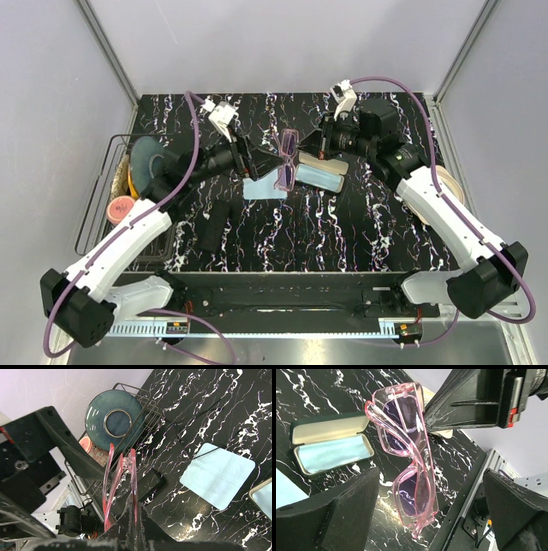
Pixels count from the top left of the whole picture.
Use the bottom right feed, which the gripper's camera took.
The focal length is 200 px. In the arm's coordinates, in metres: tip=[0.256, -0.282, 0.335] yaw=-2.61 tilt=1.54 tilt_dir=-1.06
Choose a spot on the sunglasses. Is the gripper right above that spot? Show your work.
Sunglasses: at (405, 442)
Going straight down, the gripper lands at: (334, 548)
Gap right in the image ~ -0.017 m, after correcting for the viewing angle (in raw pixels, the point is right of the landing spot)
Gap up in the image ~ 0.032 m
Image right, in the arm's axes = (cos(yaw), sin(yaw)) = (cos(-2.61), sin(-2.61)) = (-0.862, -0.507)
Image up, in the arm's axes = (-sin(yaw), cos(yaw)) = (0.507, -0.862)
Move = gap right * image right + gap up * image up = -0.017 * (-0.862, -0.507) + 0.032 * (0.507, -0.862) = (0.031, -0.019) m
New position = tip + move = (0.256, -0.282) + (0.031, -0.019) = (0.287, -0.301) m
Length of the move = sqrt(0.031**2 + (-0.019)**2) = 0.036 m
Lined up (within 0.02 m)? 0.036 >= 0.02, so no
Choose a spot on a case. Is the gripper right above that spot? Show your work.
Case: at (330, 447)
Going straight down, the gripper lands at: (334, 548)
Gap right in the image ~ -0.070 m
Gap up in the image ~ 0.194 m
Image right, in the arm's axes = (cos(yaw), sin(yaw)) = (cos(-2.61), sin(-2.61)) = (-0.862, -0.507)
Image up, in the arm's axes = (-sin(yaw), cos(yaw)) = (0.507, -0.862)
Move = gap right * image right + gap up * image up = -0.070 * (-0.862, -0.507) + 0.194 * (0.507, -0.862) = (0.159, -0.132) m
New position = tip + move = (0.256, -0.282) + (0.159, -0.132) = (0.415, -0.414) m
Length of the move = sqrt(0.159**2 + (-0.132)**2) = 0.207 m
Lined up (within 0.02 m)? 0.207 >= 0.02, so no
